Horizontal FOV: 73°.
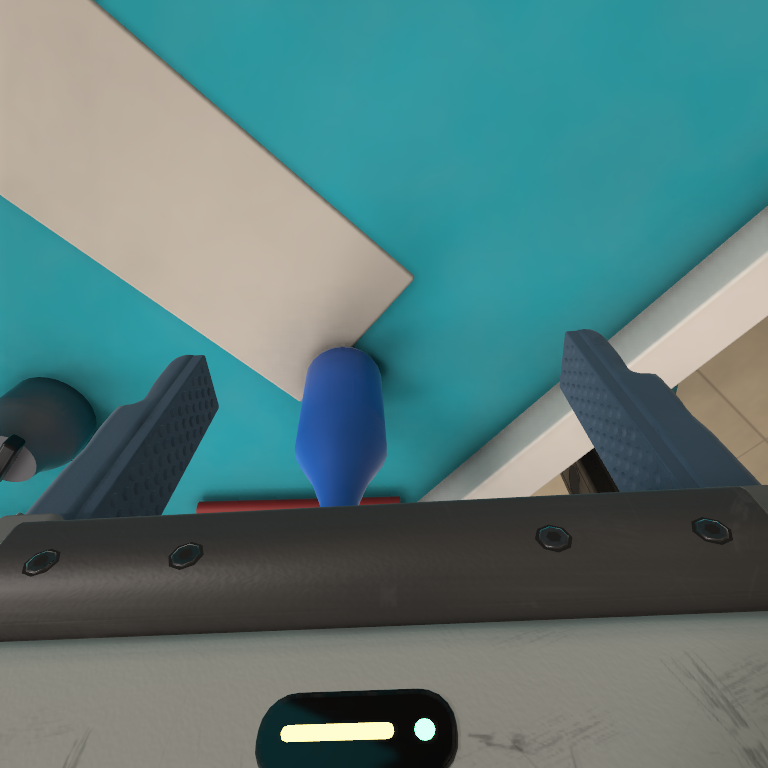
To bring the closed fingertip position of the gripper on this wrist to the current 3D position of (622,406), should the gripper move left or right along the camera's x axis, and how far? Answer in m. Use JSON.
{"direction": "right", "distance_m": 0.055}

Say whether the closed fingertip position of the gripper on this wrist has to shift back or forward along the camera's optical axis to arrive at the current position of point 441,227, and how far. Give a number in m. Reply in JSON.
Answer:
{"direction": "forward", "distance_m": 0.099}

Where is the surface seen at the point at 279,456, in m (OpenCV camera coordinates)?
(-0.068, 0.047, 0.336)

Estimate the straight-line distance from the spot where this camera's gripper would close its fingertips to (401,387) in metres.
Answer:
0.146

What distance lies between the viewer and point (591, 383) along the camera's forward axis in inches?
5.38

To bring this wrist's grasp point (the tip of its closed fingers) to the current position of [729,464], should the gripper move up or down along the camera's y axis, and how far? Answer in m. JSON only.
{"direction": "down", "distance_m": 0.020}

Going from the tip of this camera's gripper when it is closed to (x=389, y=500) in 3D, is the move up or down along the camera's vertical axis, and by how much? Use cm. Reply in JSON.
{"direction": "down", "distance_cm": 8.2}

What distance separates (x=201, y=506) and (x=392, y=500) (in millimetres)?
129

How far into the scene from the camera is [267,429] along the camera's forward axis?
0.325 meters

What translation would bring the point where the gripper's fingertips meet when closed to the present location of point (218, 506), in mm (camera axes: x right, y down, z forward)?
(-112, 87, 182)

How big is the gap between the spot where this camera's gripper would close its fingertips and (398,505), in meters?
0.090

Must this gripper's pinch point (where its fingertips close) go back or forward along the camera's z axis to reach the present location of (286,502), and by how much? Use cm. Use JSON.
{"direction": "forward", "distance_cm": 18.2}

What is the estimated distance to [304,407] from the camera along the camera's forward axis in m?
0.256

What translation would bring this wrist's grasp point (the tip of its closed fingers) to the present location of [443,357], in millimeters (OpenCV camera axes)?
(34, -11, 136)

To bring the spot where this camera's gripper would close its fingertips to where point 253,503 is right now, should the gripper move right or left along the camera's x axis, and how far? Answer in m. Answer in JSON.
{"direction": "left", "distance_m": 0.088}

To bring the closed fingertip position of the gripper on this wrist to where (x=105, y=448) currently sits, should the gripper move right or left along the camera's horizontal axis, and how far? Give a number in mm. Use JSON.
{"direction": "left", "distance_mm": 64}

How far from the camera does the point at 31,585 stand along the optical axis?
69mm

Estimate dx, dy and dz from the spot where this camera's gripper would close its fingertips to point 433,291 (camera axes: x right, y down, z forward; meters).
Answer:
(0.027, -0.046, 0.116)
